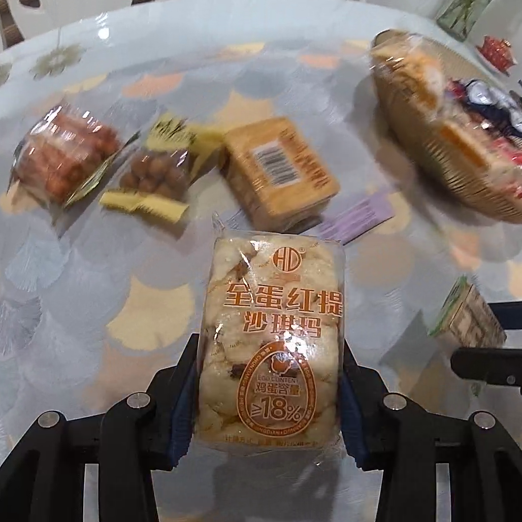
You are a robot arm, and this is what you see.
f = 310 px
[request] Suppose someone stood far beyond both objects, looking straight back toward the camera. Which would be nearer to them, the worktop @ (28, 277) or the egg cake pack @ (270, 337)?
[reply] the worktop
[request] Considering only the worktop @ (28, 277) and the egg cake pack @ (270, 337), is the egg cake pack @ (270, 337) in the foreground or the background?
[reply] the foreground
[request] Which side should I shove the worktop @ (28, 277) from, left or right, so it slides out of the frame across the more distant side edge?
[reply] left
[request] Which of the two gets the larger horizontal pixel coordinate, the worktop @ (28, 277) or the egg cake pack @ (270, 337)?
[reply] the egg cake pack
